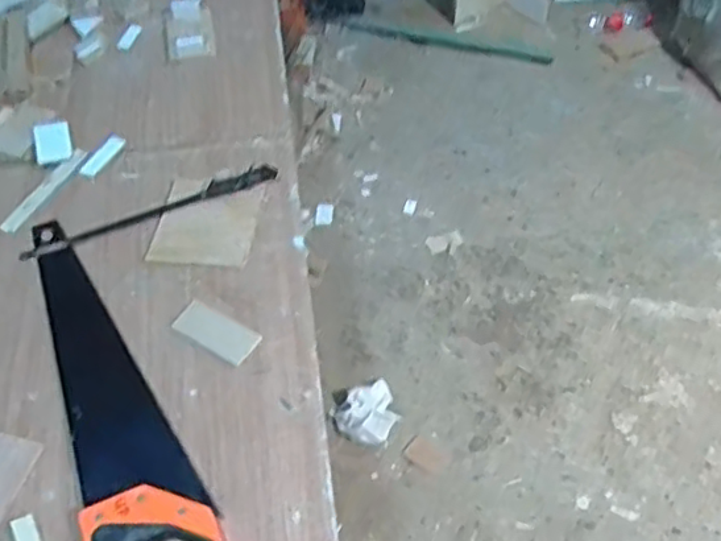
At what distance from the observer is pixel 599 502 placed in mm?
1484

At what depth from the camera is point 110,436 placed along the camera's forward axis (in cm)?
77.4

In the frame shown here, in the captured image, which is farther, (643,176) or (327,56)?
(327,56)

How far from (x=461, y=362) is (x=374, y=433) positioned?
26.0cm

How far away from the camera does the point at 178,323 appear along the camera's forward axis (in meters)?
0.857

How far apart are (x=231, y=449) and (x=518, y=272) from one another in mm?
1192

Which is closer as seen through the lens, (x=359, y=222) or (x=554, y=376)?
(x=554, y=376)

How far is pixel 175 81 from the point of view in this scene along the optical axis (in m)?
1.113

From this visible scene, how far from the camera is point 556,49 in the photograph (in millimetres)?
2398

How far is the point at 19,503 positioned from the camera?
0.733 meters

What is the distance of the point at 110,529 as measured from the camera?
0.694m

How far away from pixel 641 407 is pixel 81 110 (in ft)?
4.058

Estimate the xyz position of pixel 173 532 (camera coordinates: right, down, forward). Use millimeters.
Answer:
(-170, 237, 698)

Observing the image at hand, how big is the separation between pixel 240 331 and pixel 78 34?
0.621m

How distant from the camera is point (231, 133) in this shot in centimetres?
103.9

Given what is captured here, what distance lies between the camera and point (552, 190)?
2053 mm

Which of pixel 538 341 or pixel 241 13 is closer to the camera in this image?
pixel 241 13

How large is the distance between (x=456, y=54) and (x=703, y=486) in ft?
4.884

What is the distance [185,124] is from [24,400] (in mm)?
431

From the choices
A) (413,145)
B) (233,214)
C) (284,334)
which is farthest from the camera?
(413,145)

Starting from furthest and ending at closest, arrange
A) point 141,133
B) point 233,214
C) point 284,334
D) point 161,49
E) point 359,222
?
point 359,222
point 161,49
point 141,133
point 233,214
point 284,334

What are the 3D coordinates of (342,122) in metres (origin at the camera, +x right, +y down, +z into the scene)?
(-0.052, -0.424, 2.182)

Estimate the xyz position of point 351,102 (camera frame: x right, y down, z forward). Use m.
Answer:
(-0.027, -0.499, 2.265)
